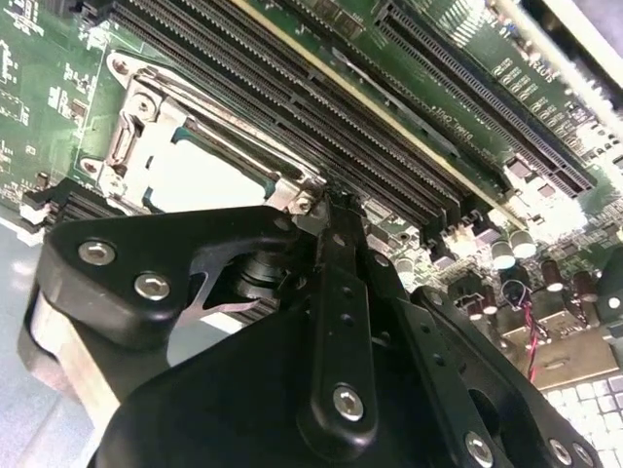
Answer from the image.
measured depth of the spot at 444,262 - 14.7 centimeters
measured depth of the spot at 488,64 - 11.2 centimeters
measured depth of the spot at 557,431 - 8.1 centimeters
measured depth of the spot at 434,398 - 7.0 centimeters
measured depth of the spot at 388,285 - 11.1 centimeters
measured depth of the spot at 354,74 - 10.0 centimeters
